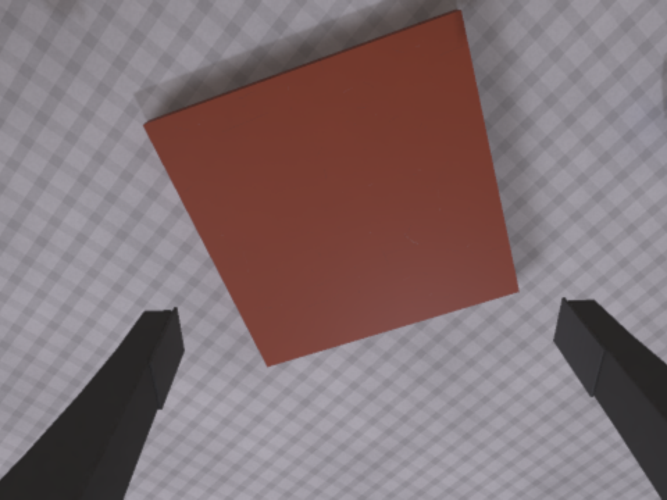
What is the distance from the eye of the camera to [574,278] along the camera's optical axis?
18.6 centimetres

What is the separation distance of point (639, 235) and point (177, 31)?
163 mm

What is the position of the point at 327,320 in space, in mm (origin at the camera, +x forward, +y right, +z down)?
(183, -2, 25)

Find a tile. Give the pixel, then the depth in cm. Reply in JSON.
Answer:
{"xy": [346, 190], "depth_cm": 16.2}

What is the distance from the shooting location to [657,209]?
0.175 meters

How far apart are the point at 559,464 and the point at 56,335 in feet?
0.702

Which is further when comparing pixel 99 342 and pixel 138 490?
pixel 138 490

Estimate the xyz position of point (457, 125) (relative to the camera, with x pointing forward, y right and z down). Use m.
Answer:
(0.153, 0.037, -0.037)

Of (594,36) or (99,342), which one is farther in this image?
(99,342)

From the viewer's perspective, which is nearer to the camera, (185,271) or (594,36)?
(594,36)

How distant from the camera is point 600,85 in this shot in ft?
0.510

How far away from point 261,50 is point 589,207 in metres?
0.117

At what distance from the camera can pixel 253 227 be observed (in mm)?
166

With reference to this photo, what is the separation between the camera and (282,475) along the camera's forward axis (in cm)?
22.7

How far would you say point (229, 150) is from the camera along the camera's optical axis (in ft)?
0.508

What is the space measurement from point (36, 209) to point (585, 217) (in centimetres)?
18.0

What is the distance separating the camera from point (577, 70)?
0.503ft

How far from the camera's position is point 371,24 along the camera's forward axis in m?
0.146
